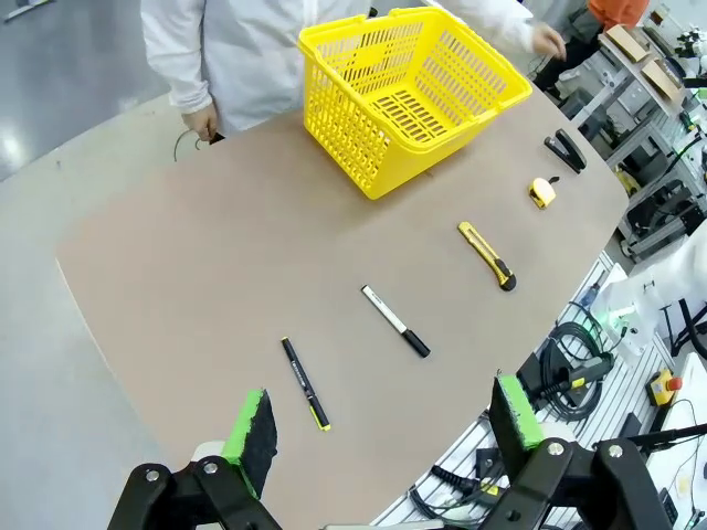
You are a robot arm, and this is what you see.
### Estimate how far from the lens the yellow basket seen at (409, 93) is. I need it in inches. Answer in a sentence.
The yellow basket seen at (409, 93) sits 30.4 inches from the camera.

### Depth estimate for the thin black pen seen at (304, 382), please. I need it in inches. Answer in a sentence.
The picture puts the thin black pen seen at (304, 382) at a depth of 19.8 inches.

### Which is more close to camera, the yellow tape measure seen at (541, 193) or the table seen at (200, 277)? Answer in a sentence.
Of the yellow tape measure seen at (541, 193) and the table seen at (200, 277), nearest the camera position is the table.

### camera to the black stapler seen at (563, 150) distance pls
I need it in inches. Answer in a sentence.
Looking through the camera, the black stapler seen at (563, 150) is about 34.5 inches away.

